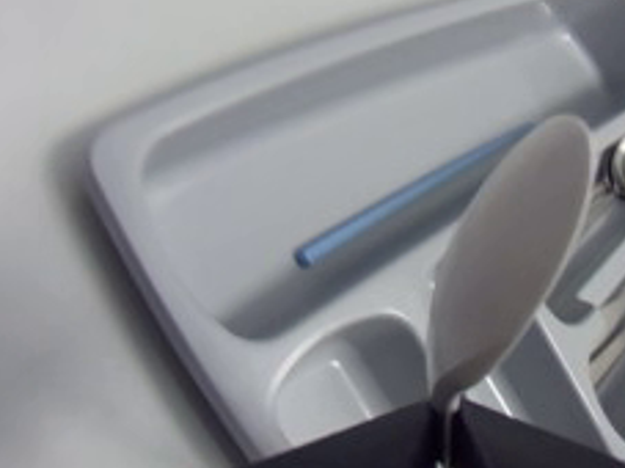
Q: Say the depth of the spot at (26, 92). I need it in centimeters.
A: I'd estimate 21.0 centimeters.
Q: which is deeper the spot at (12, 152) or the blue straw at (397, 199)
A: The blue straw at (397, 199) is further.
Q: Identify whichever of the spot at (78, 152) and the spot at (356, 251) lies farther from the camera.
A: The spot at (356, 251), by depth.
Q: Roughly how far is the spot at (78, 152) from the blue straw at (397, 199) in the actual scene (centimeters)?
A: That's roughly 13.5 centimeters.
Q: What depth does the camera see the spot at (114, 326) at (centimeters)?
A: Maybe 20.2 centimeters.
